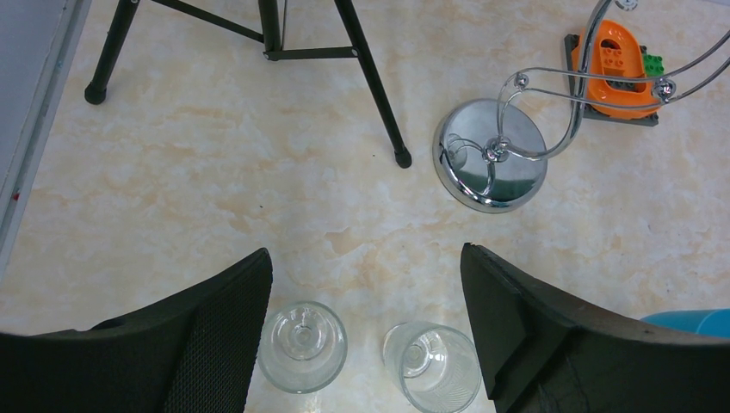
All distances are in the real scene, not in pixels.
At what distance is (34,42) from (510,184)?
58.1 centimetres

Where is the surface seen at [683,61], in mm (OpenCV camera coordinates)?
(484, -224, 568)

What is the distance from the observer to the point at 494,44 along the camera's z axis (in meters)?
0.517

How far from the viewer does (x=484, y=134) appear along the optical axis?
0.452 meters

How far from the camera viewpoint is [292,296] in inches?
15.50

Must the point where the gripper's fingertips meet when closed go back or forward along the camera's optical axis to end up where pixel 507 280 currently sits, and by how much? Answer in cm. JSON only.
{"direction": "back", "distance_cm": 4.5}

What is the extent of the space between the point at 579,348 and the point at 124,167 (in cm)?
45.3

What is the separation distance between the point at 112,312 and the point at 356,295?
243 mm

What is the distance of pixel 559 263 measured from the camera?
0.453m

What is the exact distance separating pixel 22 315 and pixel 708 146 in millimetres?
864

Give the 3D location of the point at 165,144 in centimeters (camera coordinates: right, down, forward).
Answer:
(-22.8, -6.9, 41.0)

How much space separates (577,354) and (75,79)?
1.742 ft

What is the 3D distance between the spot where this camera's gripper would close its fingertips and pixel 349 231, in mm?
272

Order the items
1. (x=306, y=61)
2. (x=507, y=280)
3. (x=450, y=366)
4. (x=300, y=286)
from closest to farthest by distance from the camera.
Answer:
(x=507, y=280) → (x=450, y=366) → (x=300, y=286) → (x=306, y=61)

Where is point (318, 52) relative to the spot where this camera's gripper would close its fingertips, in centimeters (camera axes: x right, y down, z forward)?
(-5.1, -16.8, 21.0)

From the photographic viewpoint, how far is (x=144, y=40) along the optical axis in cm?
43.4

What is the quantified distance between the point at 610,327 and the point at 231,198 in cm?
39.4

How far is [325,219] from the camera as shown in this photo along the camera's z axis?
0.419 meters

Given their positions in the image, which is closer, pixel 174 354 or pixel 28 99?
pixel 174 354

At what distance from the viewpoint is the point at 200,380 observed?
0.084 metres

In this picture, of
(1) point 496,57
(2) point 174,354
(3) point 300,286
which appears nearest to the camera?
(2) point 174,354

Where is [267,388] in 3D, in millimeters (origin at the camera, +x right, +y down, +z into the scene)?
(-104, 182, 370)

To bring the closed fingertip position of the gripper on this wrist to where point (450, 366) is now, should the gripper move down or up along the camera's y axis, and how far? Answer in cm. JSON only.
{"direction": "down", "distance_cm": 13.4}

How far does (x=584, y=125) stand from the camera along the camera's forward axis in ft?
1.671

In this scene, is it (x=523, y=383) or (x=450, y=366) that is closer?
(x=523, y=383)

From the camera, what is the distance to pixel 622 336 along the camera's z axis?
0.186ft
